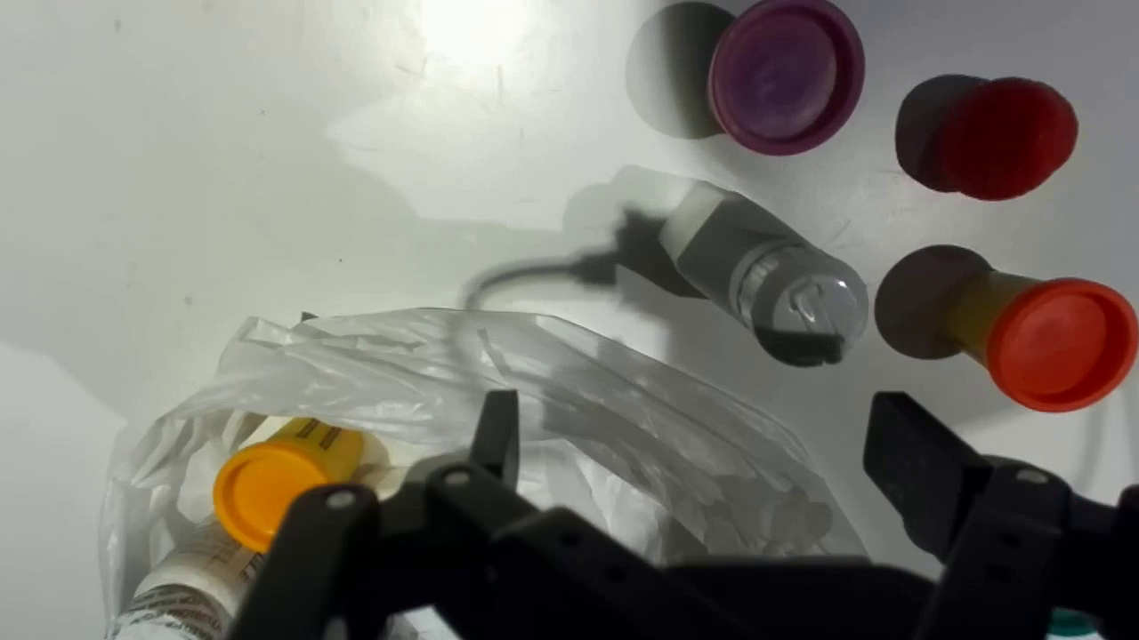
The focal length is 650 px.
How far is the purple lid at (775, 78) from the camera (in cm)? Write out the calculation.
True size ~ 5.1 cm
Edges: (707, 78), (863, 78)
Size in the image = 863 - 707 = 156 px
Depth = focal length * true size / size in the image = 650 * 5.1 / 156 = 21.2 cm
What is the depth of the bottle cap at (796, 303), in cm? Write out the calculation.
True size ~ 3.6 cm
Edges: (743, 276), (859, 335)
Size in the image = sqrt((859 - 743)**2 + (335 - 276)**2) = 130 px
Depth = focal length * true size / size in the image = 650 * 3.6 / 130 = 18.0 cm
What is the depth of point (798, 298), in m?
0.178
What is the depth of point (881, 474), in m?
0.153
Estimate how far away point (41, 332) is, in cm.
31.1
